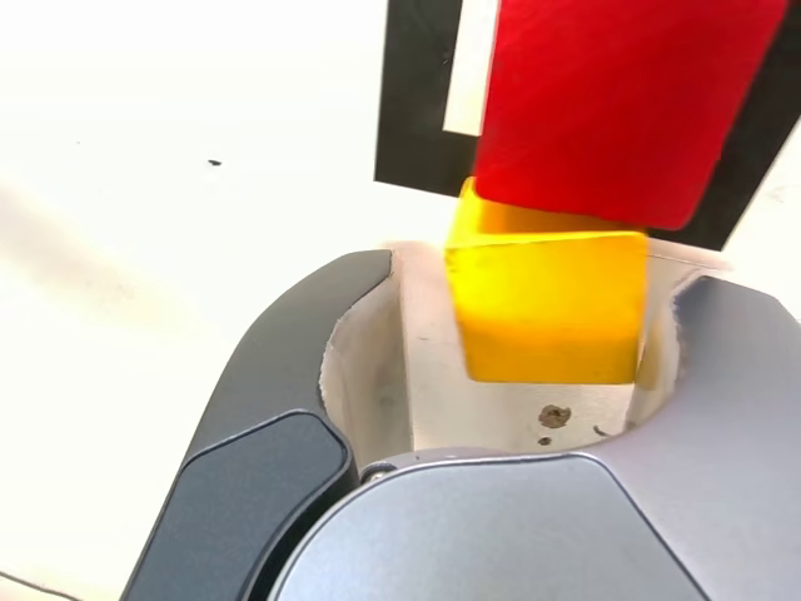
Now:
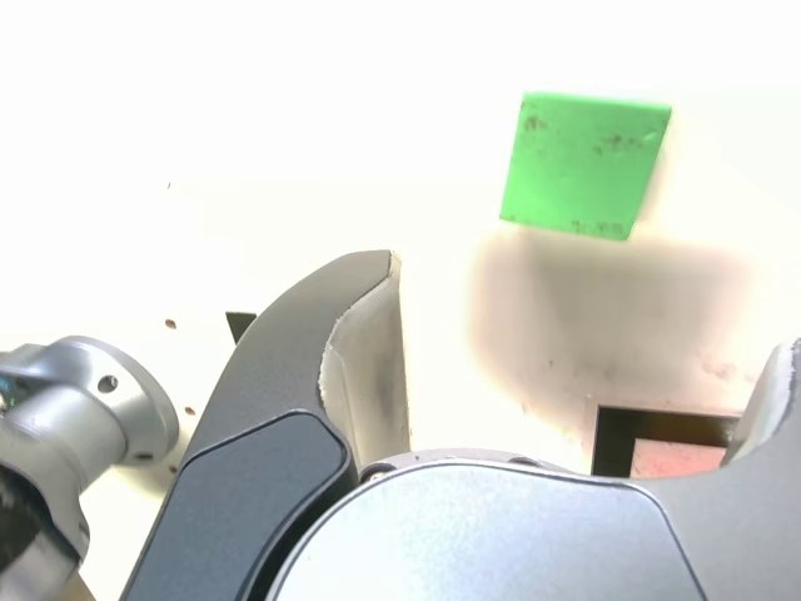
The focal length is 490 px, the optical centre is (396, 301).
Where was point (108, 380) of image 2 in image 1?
out of view
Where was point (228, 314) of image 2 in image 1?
out of view
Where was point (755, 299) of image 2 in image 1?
out of view
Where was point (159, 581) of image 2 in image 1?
on the gripper
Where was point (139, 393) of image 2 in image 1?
out of view
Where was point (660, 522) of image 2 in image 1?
on the gripper
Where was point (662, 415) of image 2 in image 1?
out of view
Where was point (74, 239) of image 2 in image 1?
out of view
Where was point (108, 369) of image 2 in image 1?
out of view
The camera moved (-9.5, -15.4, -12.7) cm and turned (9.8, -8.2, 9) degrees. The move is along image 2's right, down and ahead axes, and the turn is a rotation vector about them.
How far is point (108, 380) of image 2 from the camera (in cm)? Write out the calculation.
Match in image 1: out of view, so can't triangulate
Depth by eye ~ 30.0 cm
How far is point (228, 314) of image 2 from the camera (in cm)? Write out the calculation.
Match in image 1: out of view, so can't triangulate
Depth by eye ~ 26.5 cm
